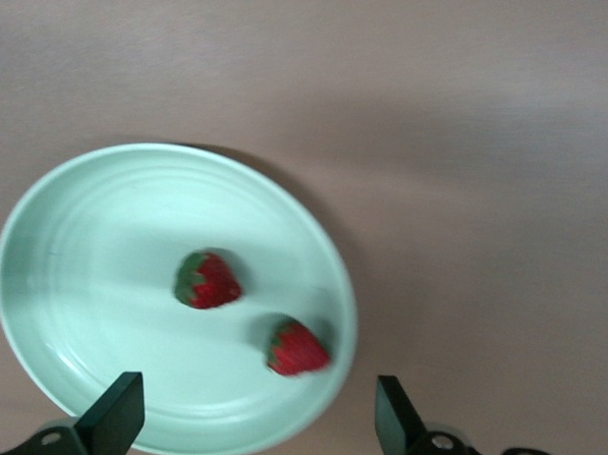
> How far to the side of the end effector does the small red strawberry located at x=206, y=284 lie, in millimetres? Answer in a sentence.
The horizontal offset in the image from the tool tip to the small red strawberry located at x=206, y=284 is 30 mm left.
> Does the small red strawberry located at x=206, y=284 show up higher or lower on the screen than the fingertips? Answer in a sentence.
In the photo, the small red strawberry located at x=206, y=284 appears higher than the fingertips.
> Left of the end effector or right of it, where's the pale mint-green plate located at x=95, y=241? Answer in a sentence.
From the hand's current position, the pale mint-green plate located at x=95, y=241 is to the left.
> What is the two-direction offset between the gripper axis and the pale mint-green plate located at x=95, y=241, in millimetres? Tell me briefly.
You'd move 98 mm left and 61 mm up.
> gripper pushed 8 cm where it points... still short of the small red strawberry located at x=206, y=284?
No.
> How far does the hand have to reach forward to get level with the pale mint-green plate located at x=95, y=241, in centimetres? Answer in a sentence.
Projected onto the approach axis, the distance from the fingertips to the pale mint-green plate located at x=95, y=241 comes to 6.5 cm.
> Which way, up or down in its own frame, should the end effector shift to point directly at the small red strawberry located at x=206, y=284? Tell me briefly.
The gripper should go up.
